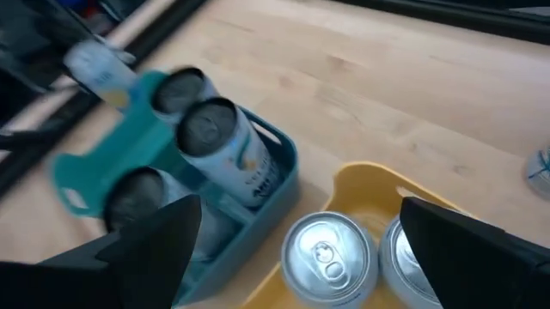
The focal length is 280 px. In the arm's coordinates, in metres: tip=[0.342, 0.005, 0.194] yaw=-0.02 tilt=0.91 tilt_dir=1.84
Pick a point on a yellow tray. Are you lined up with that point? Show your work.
Yellow tray: pixel (369, 179)
Where the gripper would land if it went straight down: (336, 244)
Offset right in the picture ≈ 0.027 m
Offset up in the picture ≈ 0.068 m
Picture right, in the arm's axes = (cos(yaw), sin(yaw)) = (cos(-0.02), sin(-0.02)) = (1.000, -0.020)
Picture up, in the arm's axes = (-sin(yaw), cos(yaw)) = (0.020, 1.000)
Move = offset right × picture right + offset up × picture up = 0.027 × (1.000, -0.020) + 0.068 × (0.020, 1.000) = (0.028, 0.067) m
Target = tip + move = (0.342, 0.005) + (0.028, 0.067) = (0.370, 0.072) m
Length of the move = √(0.028² + 0.067²) = 0.073 m
Lined up (within 0.02 m)? 0.073 ≥ 0.02, so no
